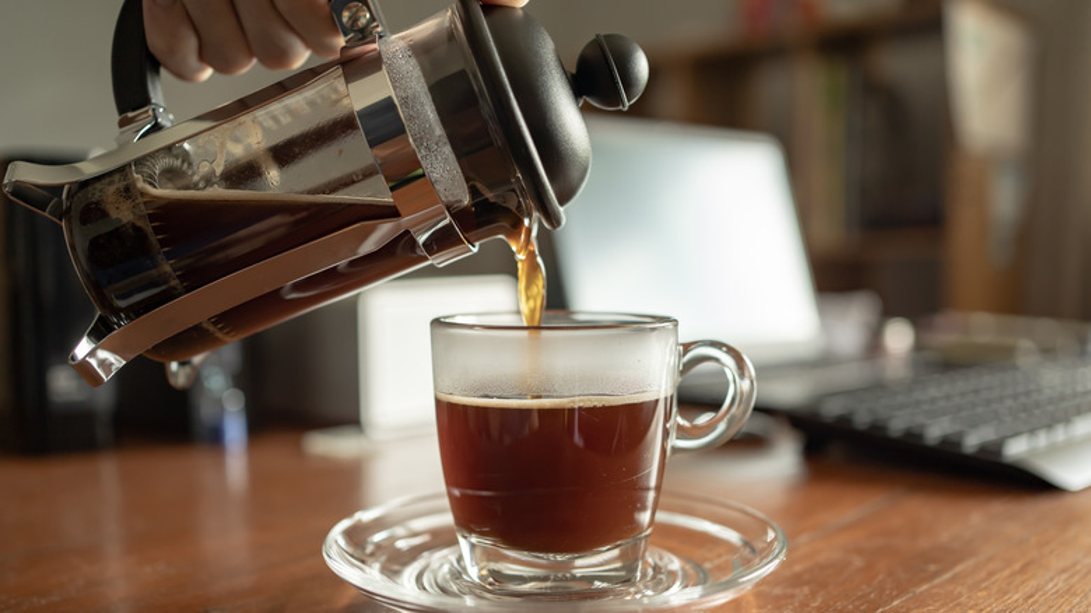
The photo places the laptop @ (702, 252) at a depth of 86.1 cm.
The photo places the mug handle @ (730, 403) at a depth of 45.5 cm.
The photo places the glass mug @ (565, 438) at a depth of 41.6 cm.
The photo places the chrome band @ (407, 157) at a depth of 39.0 cm.
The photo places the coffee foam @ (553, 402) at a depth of 41.4 cm.
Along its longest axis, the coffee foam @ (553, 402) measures 7.4 cm.
